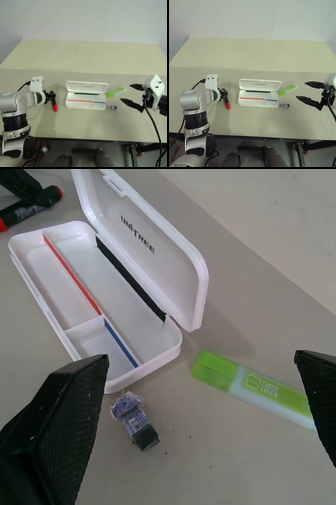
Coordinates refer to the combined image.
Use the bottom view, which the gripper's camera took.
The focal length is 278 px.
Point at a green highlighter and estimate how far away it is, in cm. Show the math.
Position in the image: (255, 388)
Opposite edges: (251, 403), (263, 375)
Apparent size = √((263 - 251)² + (403 - 375)²) = 30 px
True size ≈ 2.4 cm
Distance = focal length × true size / apparent size = 278 × 2.4 / 30 = 22.2 cm
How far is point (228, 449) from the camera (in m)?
0.192
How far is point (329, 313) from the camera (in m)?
0.292
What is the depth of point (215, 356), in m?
0.221
